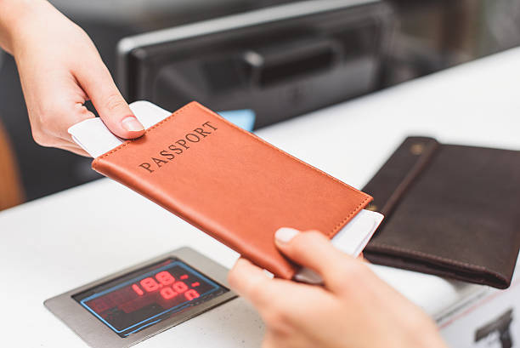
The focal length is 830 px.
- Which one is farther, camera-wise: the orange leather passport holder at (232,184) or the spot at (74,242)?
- the spot at (74,242)
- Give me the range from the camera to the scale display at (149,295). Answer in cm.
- around 50 centimetres
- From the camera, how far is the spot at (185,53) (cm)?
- around 64 centimetres
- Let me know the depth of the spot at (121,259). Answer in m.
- around 0.55 metres
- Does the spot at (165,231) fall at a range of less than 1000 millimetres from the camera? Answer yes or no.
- yes
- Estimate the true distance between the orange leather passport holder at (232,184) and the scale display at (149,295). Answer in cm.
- around 11 centimetres
